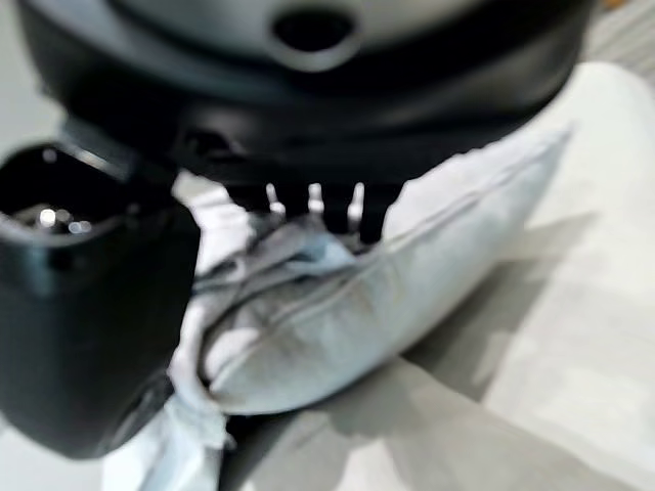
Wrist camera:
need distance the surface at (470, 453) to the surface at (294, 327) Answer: About 73 millimeters apart.
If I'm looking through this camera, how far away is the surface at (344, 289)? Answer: Estimated at 130 millimeters.
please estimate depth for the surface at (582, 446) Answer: Roughly 95 millimeters.
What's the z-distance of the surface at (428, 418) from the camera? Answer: Around 122 millimeters.
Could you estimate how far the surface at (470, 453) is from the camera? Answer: That's 90 millimeters.
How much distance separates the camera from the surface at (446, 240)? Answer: It's roughly 166 millimeters from the lens.
